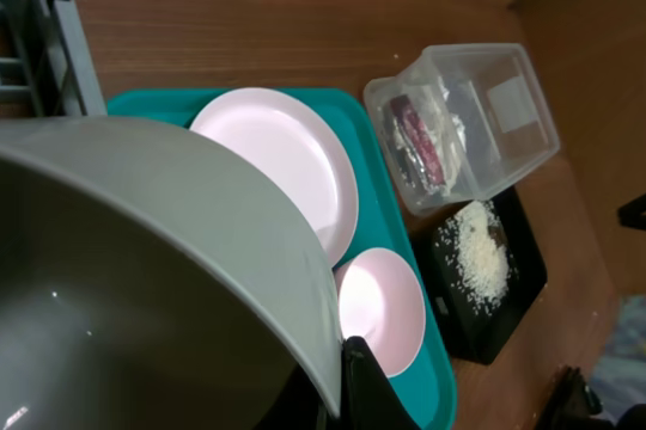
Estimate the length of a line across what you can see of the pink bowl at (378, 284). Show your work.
Real size ≈ 11.9 cm
Edges: (369, 250), (394, 375)
Apparent size = √((394 - 369)² + (375 - 250)²) = 127 px
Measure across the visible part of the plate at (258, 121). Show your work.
Real size ≈ 17.6 cm
Edges: (225, 94), (357, 220)
Apparent size = √((357 - 225)² + (220 - 94)²) = 182 px
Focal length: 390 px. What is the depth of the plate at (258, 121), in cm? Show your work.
Distance from the camera = focal length · real size / apparent size = 390 · 17.6 / 182 = 37.7 cm
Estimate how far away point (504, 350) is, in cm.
58.0
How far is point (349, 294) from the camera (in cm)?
38.2
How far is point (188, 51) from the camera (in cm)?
35.4
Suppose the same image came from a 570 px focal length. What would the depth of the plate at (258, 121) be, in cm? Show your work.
Distance from the camera = focal length · real size / apparent size = 570 · 17.6 / 182 = 55.1 cm
